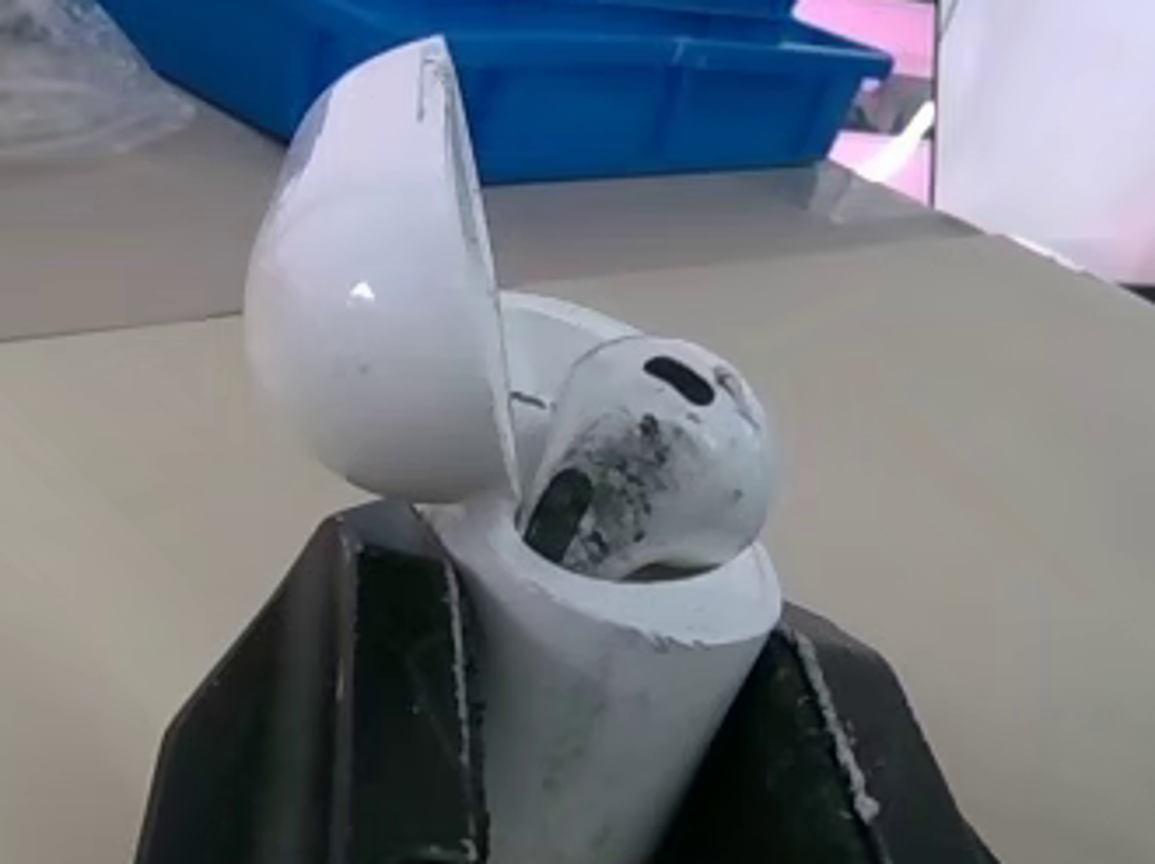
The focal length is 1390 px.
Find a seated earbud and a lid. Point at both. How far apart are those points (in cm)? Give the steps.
Seated earbud: pixel (663, 449), depth: about 7.5 cm
Lid: pixel (372, 281), depth: about 6.3 cm
Difference in the image plane: about 1.7 cm
Depth difference = 7.5 - 6.3 = 1.2 cm
Distance = sqrt(difference in the image plane^2 + depth difference^2) = sqrt(1.7^2 + 1.2^2) = 2.1 cm
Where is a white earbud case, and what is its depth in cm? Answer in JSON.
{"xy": [554, 673], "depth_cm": 7.2}
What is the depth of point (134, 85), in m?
0.452
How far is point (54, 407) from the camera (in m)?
0.304
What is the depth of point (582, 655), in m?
0.071
